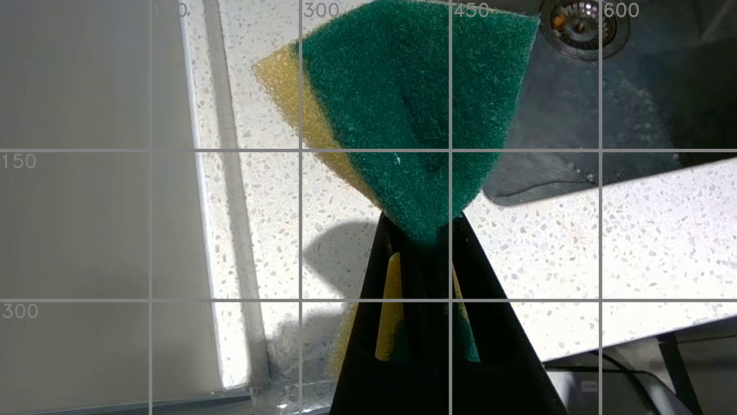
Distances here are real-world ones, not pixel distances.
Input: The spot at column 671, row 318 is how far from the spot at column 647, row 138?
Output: 14.6 in
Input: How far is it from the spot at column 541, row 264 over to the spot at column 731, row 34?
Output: 22.0 in
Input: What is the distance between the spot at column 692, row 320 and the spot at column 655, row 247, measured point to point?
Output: 2.0 in
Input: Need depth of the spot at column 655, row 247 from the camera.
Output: 12.4 in
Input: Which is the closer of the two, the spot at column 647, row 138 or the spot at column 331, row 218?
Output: The spot at column 331, row 218
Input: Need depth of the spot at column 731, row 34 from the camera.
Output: 25.3 in
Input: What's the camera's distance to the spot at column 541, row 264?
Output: 12.4 in
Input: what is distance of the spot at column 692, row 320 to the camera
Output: 11.8 in
